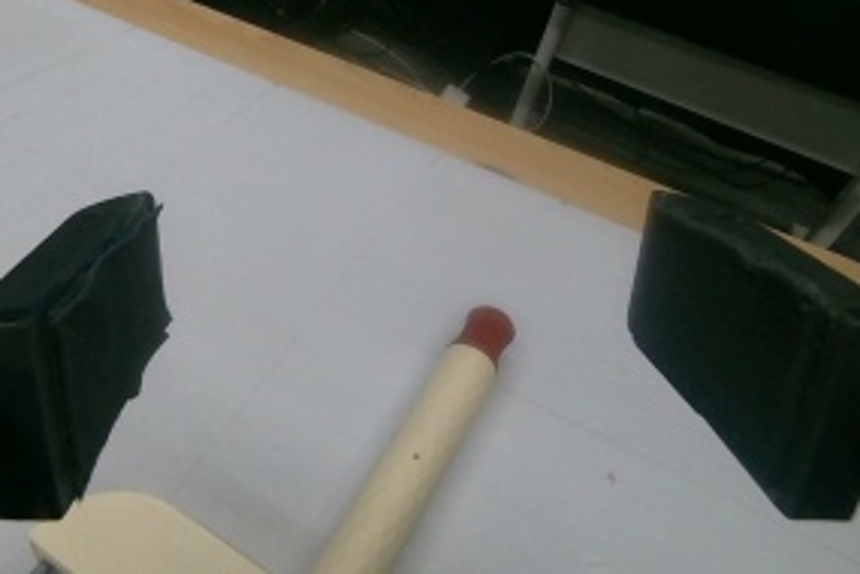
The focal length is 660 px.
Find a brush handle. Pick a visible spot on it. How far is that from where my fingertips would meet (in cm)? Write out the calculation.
Where the fingertips would meet: at (397, 249), depth ≈ 11.2 cm
Brush handle: at (414, 442), depth ≈ 22.5 cm
Ahead = object depth - fingertip depth = 22.5 - 11.2 = 11.3 cm
Right of the fingertips ≈ 1.5 cm
Down from the fingertips ≈ 7.3 cm
Straight-line distance = sqrt(ahead^2 + right^2 + down^2) = sqrt(11.3^2 + 1.5^2 + 7.3^2) = 13.5 cm
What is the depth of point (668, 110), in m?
1.776
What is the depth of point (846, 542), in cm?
24.4
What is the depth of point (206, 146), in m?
0.375
